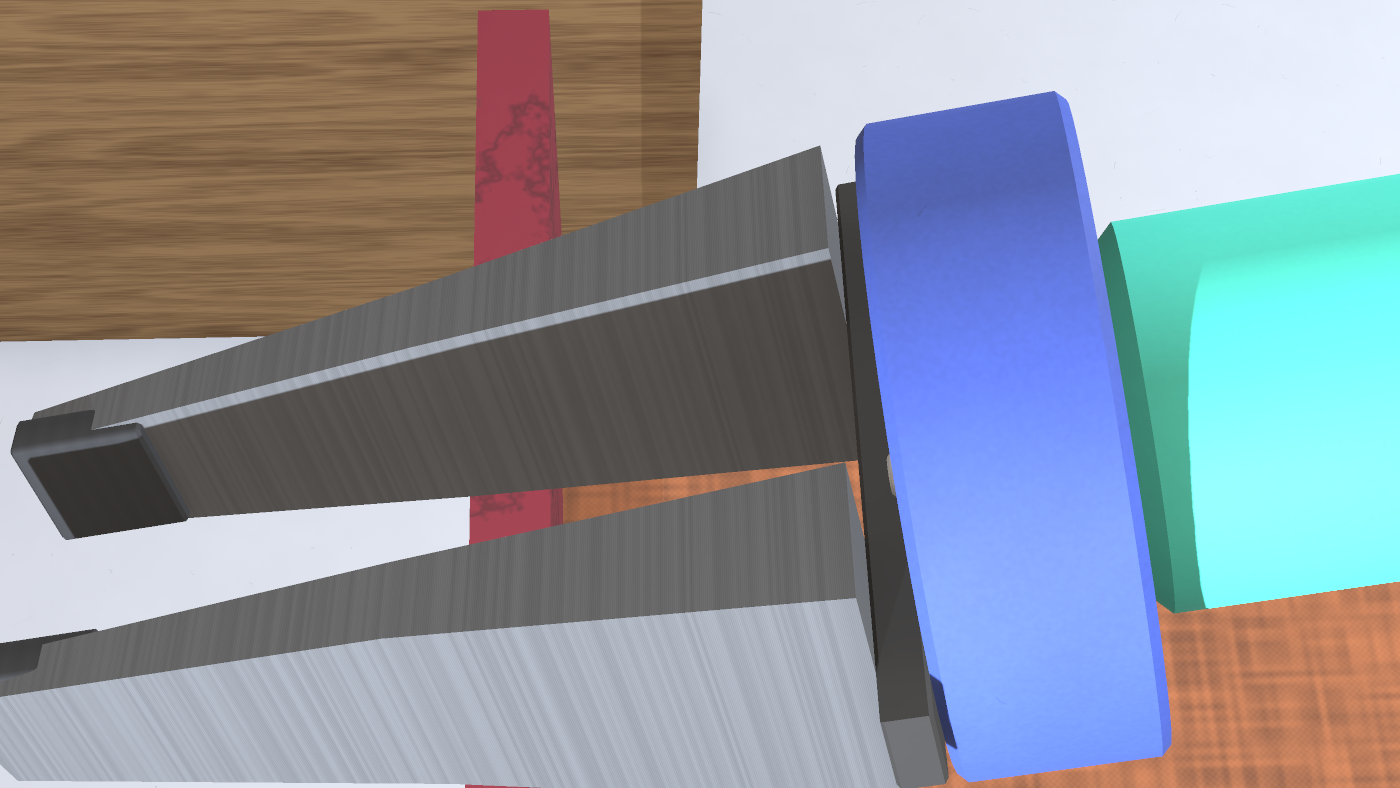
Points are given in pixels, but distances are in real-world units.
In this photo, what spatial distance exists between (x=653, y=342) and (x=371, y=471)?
0.150 ft

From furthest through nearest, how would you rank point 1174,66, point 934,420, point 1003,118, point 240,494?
point 1174,66 > point 240,494 > point 1003,118 > point 934,420

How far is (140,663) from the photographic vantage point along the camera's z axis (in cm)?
28.5

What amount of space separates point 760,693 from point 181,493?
98 millimetres

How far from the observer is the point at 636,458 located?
0.324 m

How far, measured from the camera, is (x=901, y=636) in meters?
0.269

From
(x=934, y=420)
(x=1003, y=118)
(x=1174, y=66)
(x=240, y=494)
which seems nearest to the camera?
(x=934, y=420)

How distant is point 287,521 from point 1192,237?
141.3 centimetres

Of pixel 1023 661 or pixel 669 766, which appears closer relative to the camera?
pixel 1023 661

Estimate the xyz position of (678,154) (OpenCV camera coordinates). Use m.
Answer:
(-0.014, -0.155, 1.541)

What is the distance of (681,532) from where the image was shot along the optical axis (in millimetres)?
272

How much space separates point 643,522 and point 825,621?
0.087 feet

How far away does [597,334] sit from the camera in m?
0.307

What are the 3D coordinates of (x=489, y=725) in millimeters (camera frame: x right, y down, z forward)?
(-25, 40, 285)

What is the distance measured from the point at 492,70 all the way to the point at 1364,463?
0.425 m

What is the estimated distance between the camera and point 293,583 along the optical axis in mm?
1622

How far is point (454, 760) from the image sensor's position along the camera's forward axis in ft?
0.957

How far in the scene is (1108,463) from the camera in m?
0.253

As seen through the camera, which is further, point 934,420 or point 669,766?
point 669,766

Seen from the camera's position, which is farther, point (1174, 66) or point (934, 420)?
point (1174, 66)

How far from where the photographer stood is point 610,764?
288 mm

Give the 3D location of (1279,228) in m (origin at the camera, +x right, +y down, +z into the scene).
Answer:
(0.067, -0.019, 0.277)

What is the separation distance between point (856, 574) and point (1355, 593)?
47.6cm
